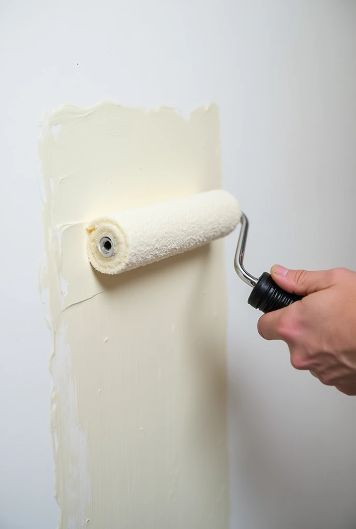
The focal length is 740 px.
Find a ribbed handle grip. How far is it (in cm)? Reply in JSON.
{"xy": [270, 295], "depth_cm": 71.7}
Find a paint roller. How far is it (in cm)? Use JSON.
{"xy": [175, 238], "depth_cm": 69.6}
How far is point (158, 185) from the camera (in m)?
0.745
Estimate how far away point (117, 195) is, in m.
0.698
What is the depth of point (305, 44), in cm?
93.0
